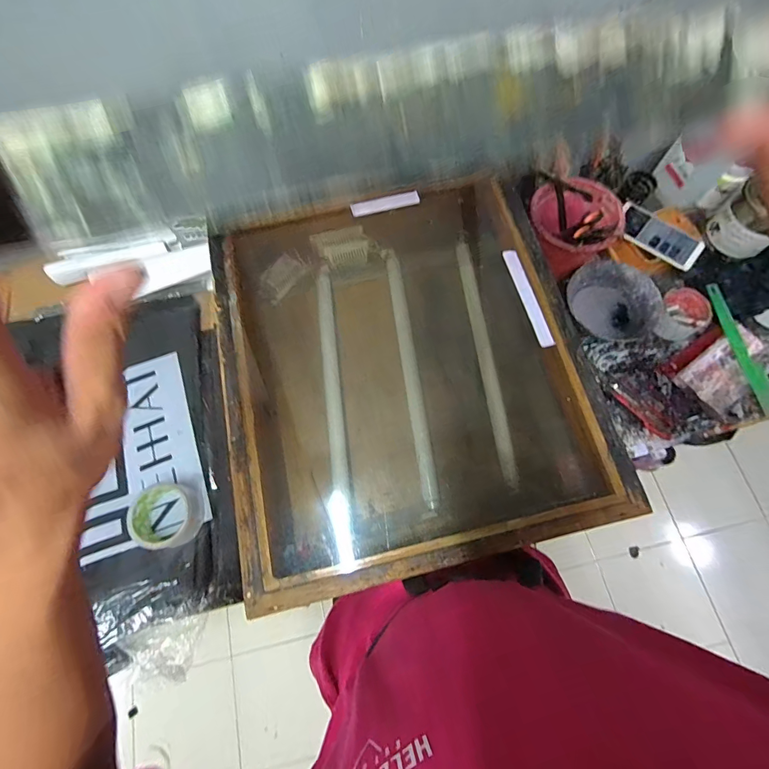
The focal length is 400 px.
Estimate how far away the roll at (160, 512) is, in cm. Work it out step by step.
Endpoints: (126, 515), (204, 515)
Physical size ≈ 11.6 cm
Apparent size = 204 - 126 = 78 px
Distance = focal length · physical size / apparent size = 400 · 11.6 / 78 = 59.5 cm
